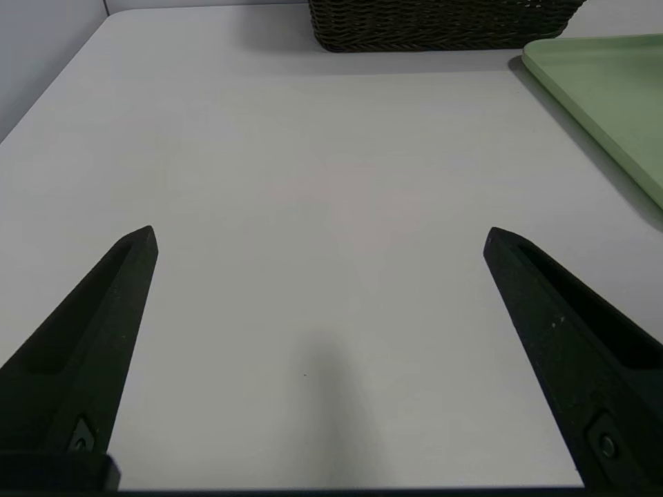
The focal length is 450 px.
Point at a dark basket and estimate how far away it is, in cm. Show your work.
Position in the image: (439, 27)
Edge pixels: (312, 26), (566, 26)
Apparent size = 566 − 312 = 254 px
Physical size ≈ 23.9 cm
Distance from the camera = focal length × physical size / apparent size = 450 × 23.9 / 254 = 42.3 cm
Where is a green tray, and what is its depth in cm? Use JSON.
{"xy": [640, 103], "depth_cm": 34.2}
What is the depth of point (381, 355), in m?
0.199
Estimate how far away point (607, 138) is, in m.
0.295
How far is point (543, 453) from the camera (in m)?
0.166
